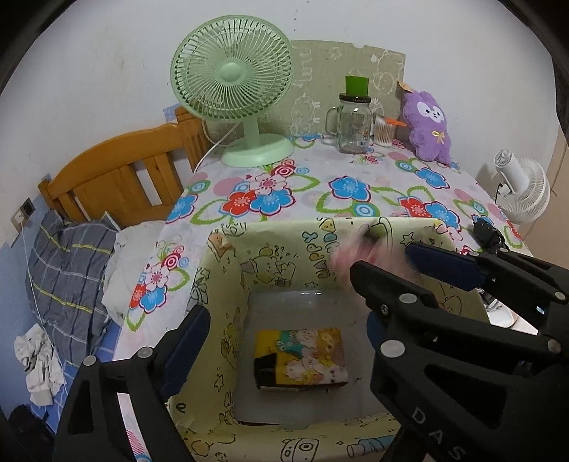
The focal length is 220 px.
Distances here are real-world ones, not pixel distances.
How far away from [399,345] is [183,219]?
361mm

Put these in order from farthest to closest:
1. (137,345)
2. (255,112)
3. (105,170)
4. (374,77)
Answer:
(105,170)
(374,77)
(255,112)
(137,345)

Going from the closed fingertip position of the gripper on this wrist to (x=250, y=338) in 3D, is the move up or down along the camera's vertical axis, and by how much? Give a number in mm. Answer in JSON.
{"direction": "down", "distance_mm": 51}

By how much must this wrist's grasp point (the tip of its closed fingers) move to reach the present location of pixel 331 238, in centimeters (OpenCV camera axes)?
(3.6, -4.2, 3.9)

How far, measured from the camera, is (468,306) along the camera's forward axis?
4.71 inches

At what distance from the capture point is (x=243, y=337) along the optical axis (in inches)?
7.52

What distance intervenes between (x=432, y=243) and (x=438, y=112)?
1.722ft

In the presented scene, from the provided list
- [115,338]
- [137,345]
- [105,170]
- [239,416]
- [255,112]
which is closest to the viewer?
[239,416]

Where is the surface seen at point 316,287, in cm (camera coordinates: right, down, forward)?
(2.9, 3.8, 21.1)

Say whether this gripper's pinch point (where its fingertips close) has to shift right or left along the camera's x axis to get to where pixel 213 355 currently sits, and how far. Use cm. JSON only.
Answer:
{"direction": "left", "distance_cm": 4.7}

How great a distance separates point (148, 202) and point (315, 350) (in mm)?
796

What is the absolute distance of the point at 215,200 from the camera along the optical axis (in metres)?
0.368

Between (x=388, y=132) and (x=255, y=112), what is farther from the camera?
(x=388, y=132)

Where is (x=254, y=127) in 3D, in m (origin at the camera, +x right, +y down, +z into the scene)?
(-0.074, -0.274, 0.436)

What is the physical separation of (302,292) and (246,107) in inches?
12.85

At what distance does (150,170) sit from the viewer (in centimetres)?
57.9

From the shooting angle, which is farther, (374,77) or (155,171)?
(155,171)

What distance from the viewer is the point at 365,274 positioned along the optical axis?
10.4 cm

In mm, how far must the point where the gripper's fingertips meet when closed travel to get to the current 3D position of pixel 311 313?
84

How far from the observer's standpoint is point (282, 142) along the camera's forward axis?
476mm

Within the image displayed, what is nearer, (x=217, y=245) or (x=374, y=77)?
(x=217, y=245)

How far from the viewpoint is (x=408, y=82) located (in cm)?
41.6

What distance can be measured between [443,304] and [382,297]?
0.118 m

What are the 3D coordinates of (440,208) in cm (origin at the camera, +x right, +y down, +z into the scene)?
(27.7, -7.2, 32.1)

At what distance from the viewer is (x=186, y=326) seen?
9.0 cm

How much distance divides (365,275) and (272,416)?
141mm

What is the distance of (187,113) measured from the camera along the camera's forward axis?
0.456m
